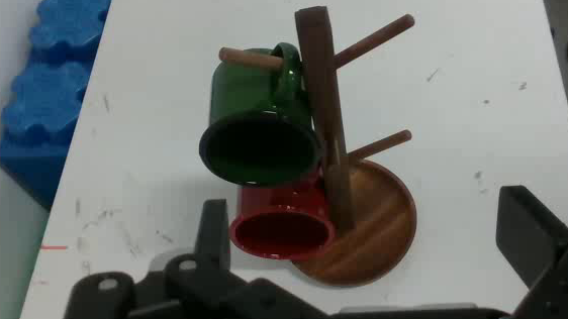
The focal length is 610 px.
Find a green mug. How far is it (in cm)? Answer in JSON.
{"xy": [258, 142], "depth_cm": 51.1}
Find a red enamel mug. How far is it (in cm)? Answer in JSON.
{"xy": [283, 223], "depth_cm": 62.8}
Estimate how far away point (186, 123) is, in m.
0.770
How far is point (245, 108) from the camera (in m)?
0.431
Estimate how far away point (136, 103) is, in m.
0.800
